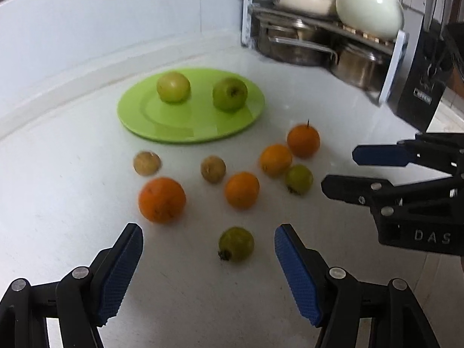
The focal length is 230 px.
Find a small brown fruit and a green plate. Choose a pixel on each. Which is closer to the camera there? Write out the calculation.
Small brown fruit: at (212, 167), depth ≈ 23.0 cm
Green plate: at (193, 120), depth ≈ 31.7 cm
Comparison: 23.0 < 31.7
Answer: small brown fruit
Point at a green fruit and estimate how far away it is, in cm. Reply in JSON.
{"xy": [235, 243], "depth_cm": 17.0}
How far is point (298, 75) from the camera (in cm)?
46.0
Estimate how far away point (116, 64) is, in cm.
42.0
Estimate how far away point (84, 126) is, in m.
0.33
